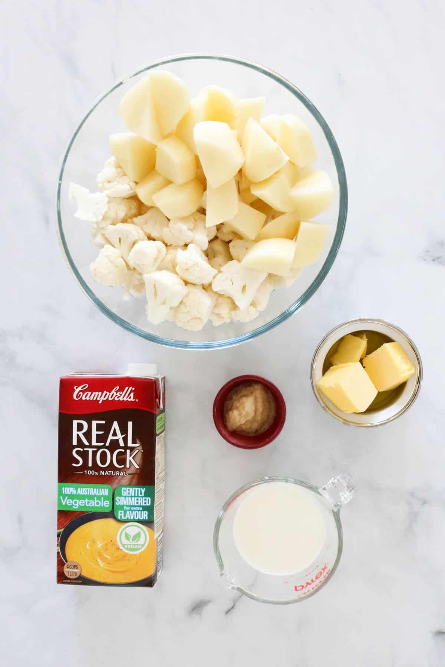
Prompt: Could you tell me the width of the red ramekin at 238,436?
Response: 70 millimetres

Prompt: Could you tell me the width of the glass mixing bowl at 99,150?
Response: 249 millimetres

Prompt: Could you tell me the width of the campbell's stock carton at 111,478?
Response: 94 millimetres

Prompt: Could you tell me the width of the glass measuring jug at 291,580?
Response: 121 millimetres

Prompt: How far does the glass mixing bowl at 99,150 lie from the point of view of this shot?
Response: 670 millimetres

